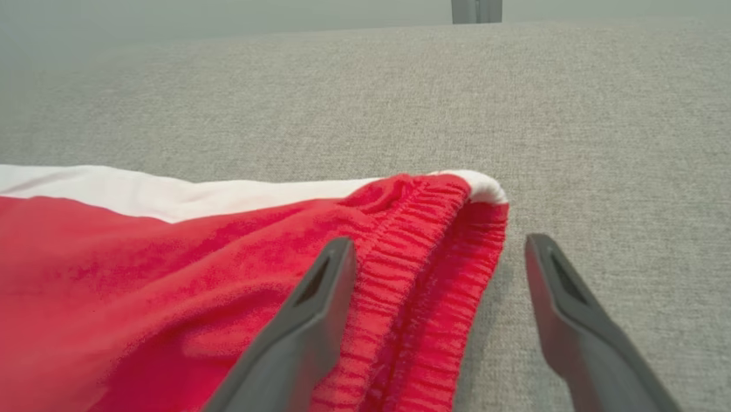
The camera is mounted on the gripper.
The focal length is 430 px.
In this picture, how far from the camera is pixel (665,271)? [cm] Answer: 13.7
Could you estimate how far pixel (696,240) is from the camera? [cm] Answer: 14.3
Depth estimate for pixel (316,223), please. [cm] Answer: 13.0
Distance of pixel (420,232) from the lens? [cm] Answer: 11.7
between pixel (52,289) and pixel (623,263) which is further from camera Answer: pixel (52,289)
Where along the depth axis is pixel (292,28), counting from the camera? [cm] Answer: 69.9
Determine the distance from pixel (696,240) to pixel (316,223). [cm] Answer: 13.7
